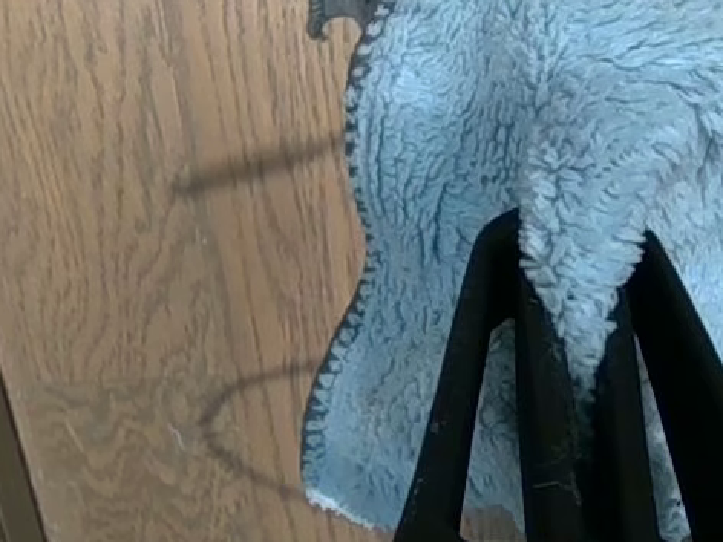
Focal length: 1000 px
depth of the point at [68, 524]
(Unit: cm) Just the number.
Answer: 58
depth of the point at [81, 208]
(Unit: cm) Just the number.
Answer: 50
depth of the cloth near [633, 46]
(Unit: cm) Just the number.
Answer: 13
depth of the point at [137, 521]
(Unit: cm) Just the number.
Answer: 57
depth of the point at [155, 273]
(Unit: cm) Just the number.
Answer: 51
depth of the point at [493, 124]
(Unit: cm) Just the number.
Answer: 13
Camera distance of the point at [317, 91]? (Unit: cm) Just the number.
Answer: 47
